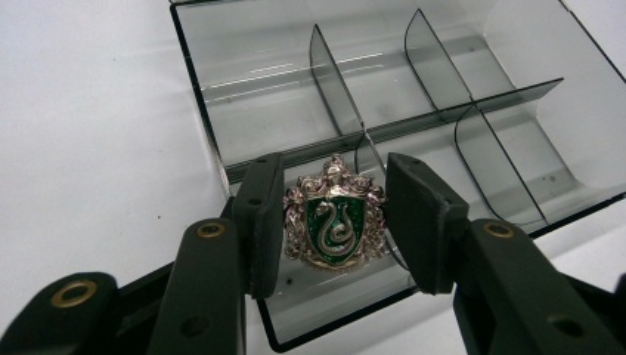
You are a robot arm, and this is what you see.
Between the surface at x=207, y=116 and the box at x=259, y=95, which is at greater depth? box at x=259, y=95
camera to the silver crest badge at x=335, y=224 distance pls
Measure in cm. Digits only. 9.4
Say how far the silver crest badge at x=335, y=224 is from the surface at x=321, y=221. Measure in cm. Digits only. 0.4
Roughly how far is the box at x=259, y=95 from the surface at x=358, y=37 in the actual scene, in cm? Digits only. 7.0
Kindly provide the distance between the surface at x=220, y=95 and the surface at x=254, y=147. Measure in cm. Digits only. 3.2
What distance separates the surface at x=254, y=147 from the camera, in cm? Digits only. 14.9
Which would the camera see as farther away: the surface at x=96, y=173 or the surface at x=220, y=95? surface at x=220, y=95
